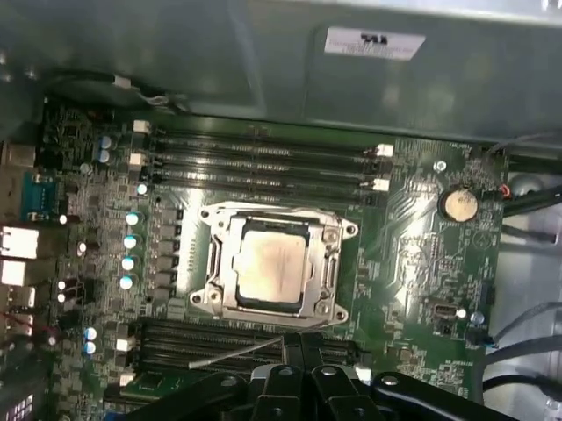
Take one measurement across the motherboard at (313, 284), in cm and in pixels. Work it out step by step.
Physical size ≈ 28.8 cm
Opposite edges: (56, 260), (492, 302)
Size in pixels = sqrt((492 - 56)^2 + (302 - 260)^2) = 438 px
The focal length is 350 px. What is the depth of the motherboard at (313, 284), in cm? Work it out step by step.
Distance from the camera = focal length * physical size / size in pixels = 350 * 28.8 / 438 = 23.0 cm
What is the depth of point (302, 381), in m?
0.106
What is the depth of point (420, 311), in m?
0.226
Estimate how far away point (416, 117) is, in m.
0.189
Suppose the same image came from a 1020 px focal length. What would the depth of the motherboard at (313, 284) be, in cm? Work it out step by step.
Distance from the camera = focal length * physical size / size in pixels = 1020 * 28.8 / 438 = 67.1 cm
